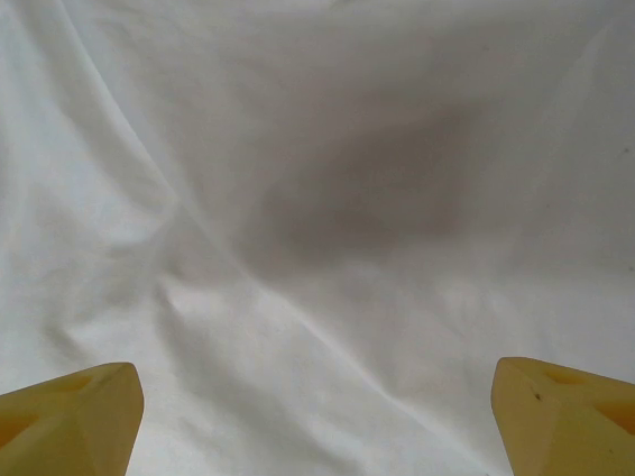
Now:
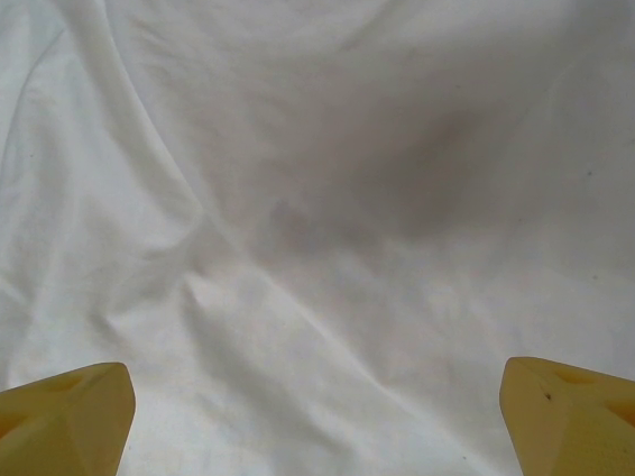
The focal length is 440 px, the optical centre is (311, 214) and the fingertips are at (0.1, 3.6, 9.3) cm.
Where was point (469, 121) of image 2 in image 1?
[487, 94]
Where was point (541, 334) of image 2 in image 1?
[570, 335]
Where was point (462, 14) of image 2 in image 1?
out of view
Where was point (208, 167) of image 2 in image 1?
[181, 147]
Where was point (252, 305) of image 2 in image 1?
[240, 310]
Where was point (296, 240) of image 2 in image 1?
[289, 234]
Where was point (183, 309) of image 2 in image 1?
[158, 317]
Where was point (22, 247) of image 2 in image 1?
out of view
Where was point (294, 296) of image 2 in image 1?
[289, 299]
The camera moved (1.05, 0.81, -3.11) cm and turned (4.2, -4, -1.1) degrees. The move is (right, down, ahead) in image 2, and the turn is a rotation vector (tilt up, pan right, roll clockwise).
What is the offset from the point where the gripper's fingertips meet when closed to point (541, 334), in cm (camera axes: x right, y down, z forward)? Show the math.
Same point in image 1: (570, 335)
Lens distortion: small
Without the rotation = (570, 335) rotated by (-4.2, 4, 1.1) degrees = (617, 383)
Shift in x = 617 - 541 = 76 px
Pixels from centre = 617 - 311 = 306 px
Depth = (focal length × move right - pixels from centre × move ahead) / shift = (440 × 1.05 - 306 × (-3.11)) / 76 = (462 - (-951.66)) / 76 = 1413.66 / 76 = 18.6 cm
Right of the camera = (x - centre x) × depth / focal length = (541 - 311) × 18.6 / 440 = 9.7 cm
Down from the camera = (y - centre y) × depth / focal length = (334 - 214) × 18.6 / 440 = 5.1 cm
Offset = (right, down, depth) - fingertips = (9.7, 5.1, 18.6) - (0.1, 3.6, 9.3) = (9.6, 1.5, 9.3) cm
Would closing now pinch that exact spot? no
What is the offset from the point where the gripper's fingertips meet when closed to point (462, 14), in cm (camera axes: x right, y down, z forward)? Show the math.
Same point in image 1: out of view, so can't triangulate
Estimated depth ≈ 20.4 cm
Right of the camera ≈ 7.1 cm
Down from the camera ≈ -9.4 cm
Offset = (right, down, depth) - fingertips = (7.1, -9.4, 20.4) - (0.1, 3.6, 9.3) = (7.0, -13.0, 11.1) cm
Would closing now pinch that exact spot? no
